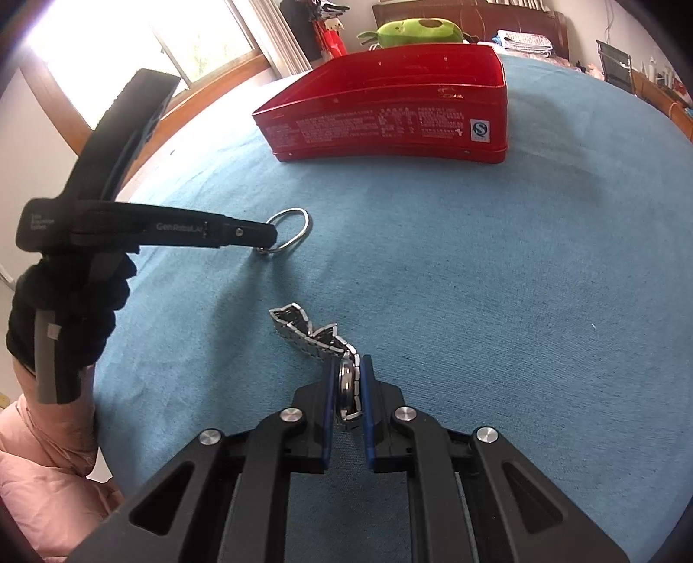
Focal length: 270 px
camera distance difference the spot at pixel (249, 153) vs the watch at (346, 383): 219 mm
camera range to the spot at pixel (416, 288): 148 mm
depth reading for the spot at pixel (325, 342): 142 mm
